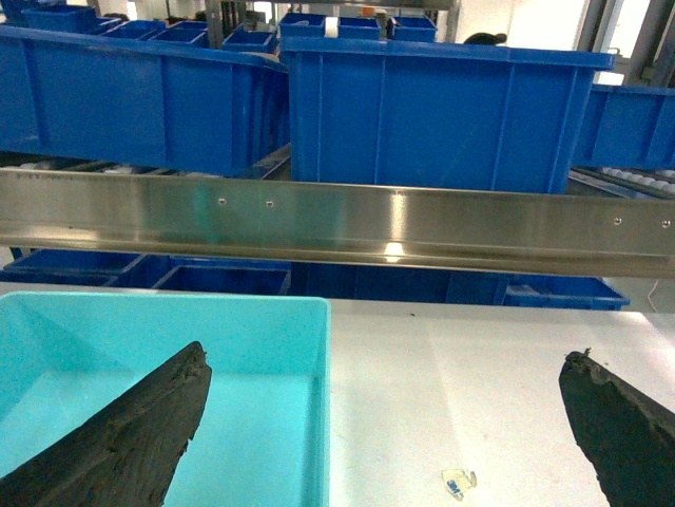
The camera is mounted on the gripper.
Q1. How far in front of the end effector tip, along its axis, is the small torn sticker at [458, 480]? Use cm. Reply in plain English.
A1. Roughly 14.6 cm.

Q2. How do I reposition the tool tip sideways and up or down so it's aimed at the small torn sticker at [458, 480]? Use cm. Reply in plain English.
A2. Move 8.6 cm to the right and 27.7 cm down.

